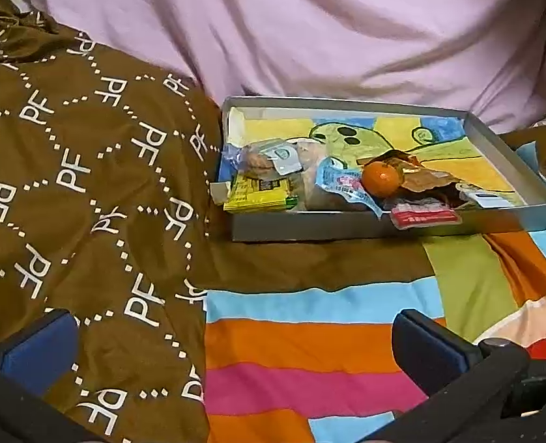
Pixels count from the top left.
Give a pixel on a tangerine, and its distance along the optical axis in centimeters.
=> <382, 177>, 44.1 centimeters
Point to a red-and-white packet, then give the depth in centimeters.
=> <421, 217>, 41.6 centimeters
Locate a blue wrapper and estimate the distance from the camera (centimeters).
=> <337, 180>, 43.6 centimeters
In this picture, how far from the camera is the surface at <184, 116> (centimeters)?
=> 44.6
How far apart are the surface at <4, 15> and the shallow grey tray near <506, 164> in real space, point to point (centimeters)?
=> 62.5
